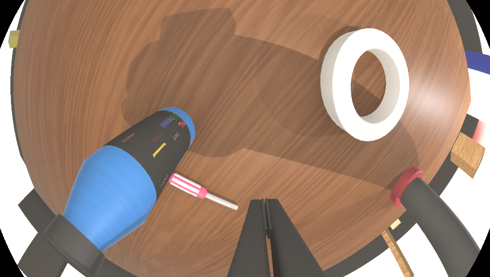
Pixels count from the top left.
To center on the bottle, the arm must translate left.
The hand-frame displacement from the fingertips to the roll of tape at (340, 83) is 70 mm right, 63 mm up and 61 mm forward.
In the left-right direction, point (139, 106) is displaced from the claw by 124 mm left.
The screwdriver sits 114 mm from the gripper's fingertips.
